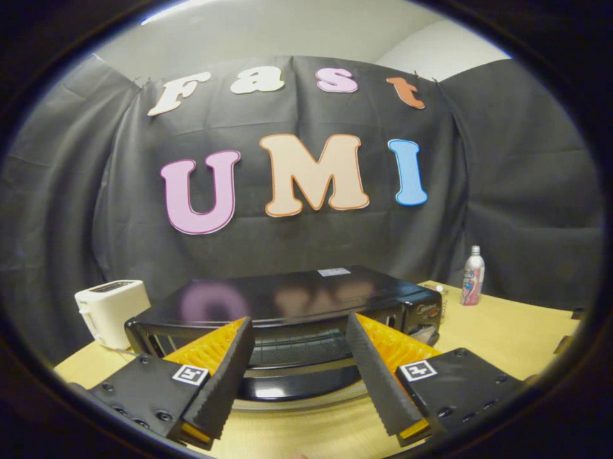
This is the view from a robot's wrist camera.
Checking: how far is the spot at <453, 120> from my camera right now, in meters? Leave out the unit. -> 0.826
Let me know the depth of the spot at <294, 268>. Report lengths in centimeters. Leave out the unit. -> 64.7
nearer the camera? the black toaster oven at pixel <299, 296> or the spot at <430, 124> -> black toaster oven at pixel <299, 296>
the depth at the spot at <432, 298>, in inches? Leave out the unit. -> 6.7
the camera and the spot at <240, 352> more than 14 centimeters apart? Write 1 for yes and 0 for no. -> 0
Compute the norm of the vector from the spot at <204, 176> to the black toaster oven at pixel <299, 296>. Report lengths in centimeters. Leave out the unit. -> 59.0
